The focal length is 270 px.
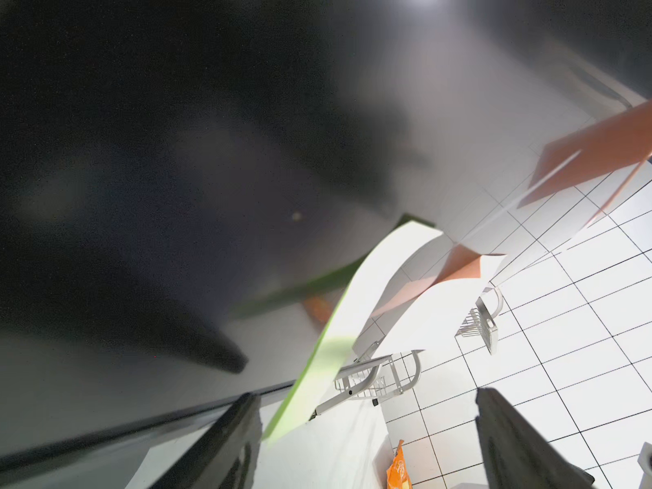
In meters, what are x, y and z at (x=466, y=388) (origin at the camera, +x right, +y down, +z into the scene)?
(0.372, 0.354, 0.686)

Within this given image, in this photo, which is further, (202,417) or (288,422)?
(202,417)

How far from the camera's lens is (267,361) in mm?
100

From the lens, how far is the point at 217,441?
73 millimetres

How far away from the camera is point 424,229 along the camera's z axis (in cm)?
7.1

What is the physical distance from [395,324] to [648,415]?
2.544ft

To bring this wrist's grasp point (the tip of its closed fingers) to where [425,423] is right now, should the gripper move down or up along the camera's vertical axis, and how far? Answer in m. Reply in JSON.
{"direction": "down", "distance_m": 0.400}

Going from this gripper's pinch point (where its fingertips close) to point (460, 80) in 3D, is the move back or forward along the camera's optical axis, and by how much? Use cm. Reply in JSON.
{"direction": "back", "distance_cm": 5.6}

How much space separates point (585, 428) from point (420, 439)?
37.2 cm

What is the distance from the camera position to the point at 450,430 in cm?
67.5

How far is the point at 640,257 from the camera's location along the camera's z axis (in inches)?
22.79

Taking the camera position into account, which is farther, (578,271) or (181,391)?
(578,271)

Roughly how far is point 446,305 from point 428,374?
697mm

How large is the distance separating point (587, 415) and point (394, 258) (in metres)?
0.811

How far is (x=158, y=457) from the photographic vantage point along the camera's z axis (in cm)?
26.8

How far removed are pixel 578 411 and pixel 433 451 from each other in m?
0.348

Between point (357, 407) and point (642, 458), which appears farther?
point (357, 407)

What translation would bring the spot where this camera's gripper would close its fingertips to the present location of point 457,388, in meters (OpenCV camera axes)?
(0.342, 0.308, 0.603)

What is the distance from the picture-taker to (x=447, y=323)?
181 mm

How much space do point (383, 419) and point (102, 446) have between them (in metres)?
0.791

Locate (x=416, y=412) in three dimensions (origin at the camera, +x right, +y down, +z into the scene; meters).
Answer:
(0.253, 0.433, 0.731)

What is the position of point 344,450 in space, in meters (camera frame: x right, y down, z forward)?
(0.039, 0.368, 0.523)

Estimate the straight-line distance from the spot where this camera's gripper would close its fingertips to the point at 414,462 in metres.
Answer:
0.803

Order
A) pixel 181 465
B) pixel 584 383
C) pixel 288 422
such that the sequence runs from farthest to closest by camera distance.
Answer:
pixel 584 383
pixel 288 422
pixel 181 465

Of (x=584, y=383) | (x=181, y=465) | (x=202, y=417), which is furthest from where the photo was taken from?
(x=584, y=383)

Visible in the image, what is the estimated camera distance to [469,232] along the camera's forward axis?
0.293 ft

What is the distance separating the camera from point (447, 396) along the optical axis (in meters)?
0.704
